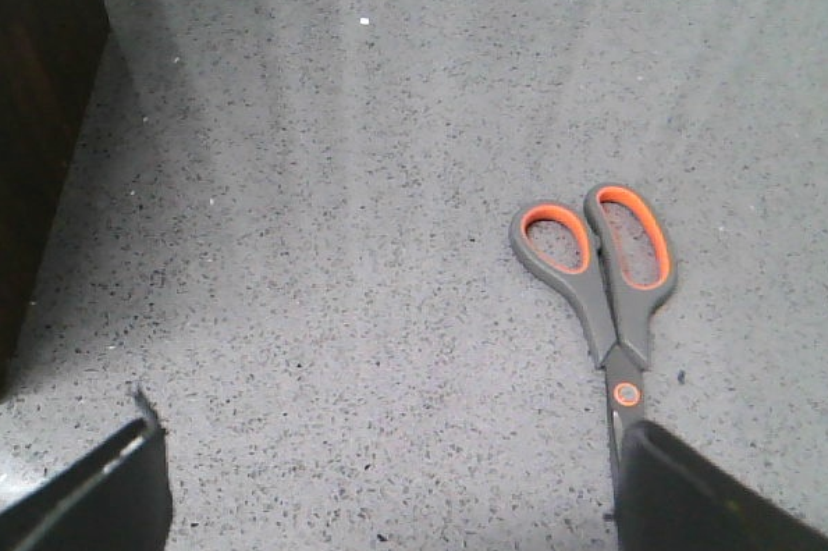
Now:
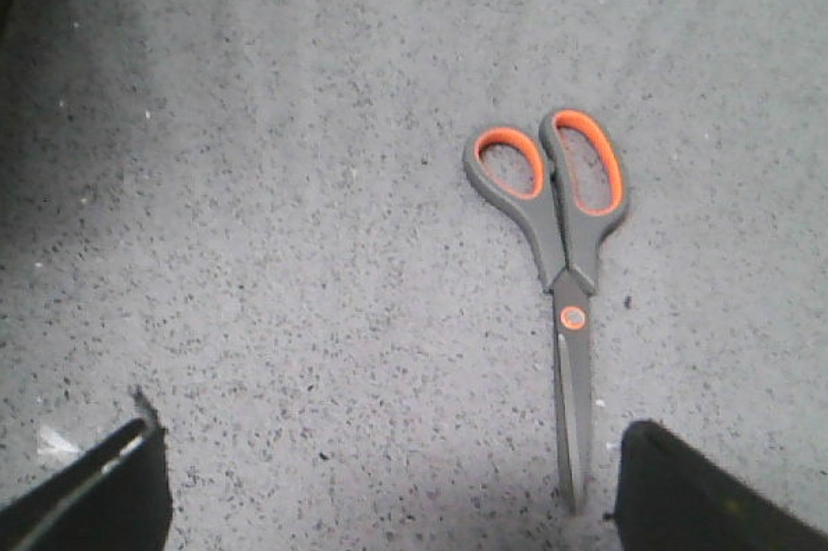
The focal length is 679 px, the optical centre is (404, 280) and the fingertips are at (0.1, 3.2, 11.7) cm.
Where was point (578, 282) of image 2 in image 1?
[630, 357]
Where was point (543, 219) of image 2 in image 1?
[591, 293]
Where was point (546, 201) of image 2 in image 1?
[593, 275]
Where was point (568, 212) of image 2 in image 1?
[616, 286]
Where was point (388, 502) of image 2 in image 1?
out of view
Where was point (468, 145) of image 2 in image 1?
[514, 222]
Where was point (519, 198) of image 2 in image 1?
[567, 273]
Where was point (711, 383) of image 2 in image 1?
[773, 461]
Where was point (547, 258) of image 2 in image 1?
[597, 333]
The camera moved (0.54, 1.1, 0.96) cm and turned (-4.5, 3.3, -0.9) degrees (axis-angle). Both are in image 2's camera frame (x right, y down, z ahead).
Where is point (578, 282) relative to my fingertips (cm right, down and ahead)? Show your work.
Match in image 1: (630, 357)
Lens distortion: small
Corrected for the turn = (630, 357) rotated by (4.5, -3.3, 0.9) degrees = (585, 306)
Disparity in y = 306 - 282 = 24 px
Pixels from centre = 306 - 280 = 26 px
Depth = (focal length × move down - pixels from centre × move ahead) / disparity = (679 × 1.1 - 26 × 0.96) / 24 = (746.9 - 24.96) / 24 = 721.94 / 24 = 30.1 cm
Right of the camera = (x - centre x) × depth / focal length = (578 - 404) × 30.1 / 679 = 7.7 cm
Down from the camera = (y - centre y) × depth / focal length = (282 - 280) × 30.1 / 679 = 0.1 cm
Offset = (right, down, depth) - fingertips = (7.7, 0.1, 30.1) - (0.1, 3.2, 11.7) = (7.6, -3.1, 18.4) cm
Between the fingers? no
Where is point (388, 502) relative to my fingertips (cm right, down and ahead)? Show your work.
Match in image 1: out of view, so can't triangulate
Estimated depth ≈ 25.9 cm
Right of the camera = (x - centre x) × depth / focal length = (388 - 404) × 25.9 / 679 = -0.6 cm
Down from the camera = (y - centre y) × depth / focal length = (502 - 280) × 25.9 / 679 = 8.5 cm
Offset = (right, down, depth) - fingertips = (-0.6, 8.5, 25.9) - (0.1, 3.2, 11.7) = (-0.7, 5.3, 14.2) cm
Between the fingers? no
